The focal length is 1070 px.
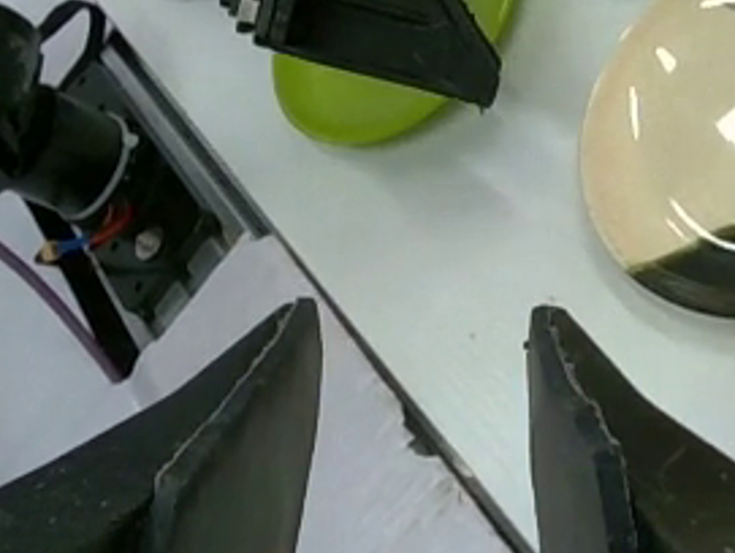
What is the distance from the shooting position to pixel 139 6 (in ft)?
2.276

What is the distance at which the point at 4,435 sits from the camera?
2.080 feet

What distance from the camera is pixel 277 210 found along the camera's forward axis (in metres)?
0.536

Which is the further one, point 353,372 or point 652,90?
point 353,372

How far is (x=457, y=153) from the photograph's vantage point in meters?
0.469

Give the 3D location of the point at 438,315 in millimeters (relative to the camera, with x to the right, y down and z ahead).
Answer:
(30, 16, 447)

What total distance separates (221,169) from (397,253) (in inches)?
6.16

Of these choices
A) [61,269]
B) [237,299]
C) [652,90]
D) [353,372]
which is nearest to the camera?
[652,90]

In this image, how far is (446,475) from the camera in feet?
1.369

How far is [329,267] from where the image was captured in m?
0.498

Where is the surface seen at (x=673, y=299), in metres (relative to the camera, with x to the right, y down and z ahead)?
(0.107, 0.008, 0.365)

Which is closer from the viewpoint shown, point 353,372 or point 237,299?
point 353,372

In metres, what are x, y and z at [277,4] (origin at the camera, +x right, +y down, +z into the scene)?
(-0.029, -0.091, 0.353)

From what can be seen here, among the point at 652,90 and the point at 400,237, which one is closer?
the point at 652,90

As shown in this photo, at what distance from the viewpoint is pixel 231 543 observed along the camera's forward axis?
0.099 metres

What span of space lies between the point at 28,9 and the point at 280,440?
743 mm

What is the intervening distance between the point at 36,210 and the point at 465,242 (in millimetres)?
339

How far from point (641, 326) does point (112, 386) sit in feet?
1.020

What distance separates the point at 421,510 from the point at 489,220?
12.0cm

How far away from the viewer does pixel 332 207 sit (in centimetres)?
51.0

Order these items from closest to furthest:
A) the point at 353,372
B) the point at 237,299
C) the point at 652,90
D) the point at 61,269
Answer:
the point at 652,90
the point at 353,372
the point at 237,299
the point at 61,269

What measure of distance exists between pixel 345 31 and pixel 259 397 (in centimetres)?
27.6

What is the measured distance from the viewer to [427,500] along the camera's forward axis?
1.377ft
